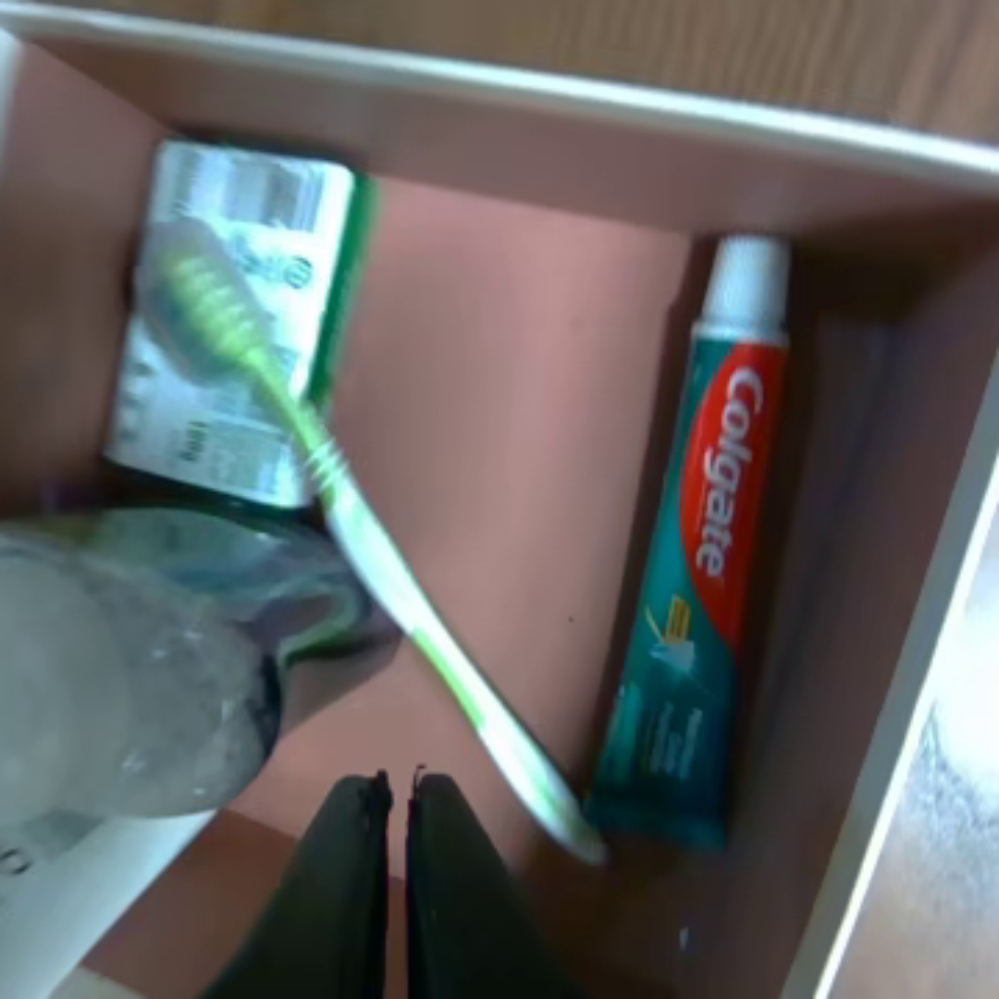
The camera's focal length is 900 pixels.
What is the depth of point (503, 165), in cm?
19.1
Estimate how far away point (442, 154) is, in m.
0.192
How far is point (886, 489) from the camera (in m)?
0.172
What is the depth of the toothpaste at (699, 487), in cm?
21.1
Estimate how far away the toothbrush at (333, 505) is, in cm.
23.0
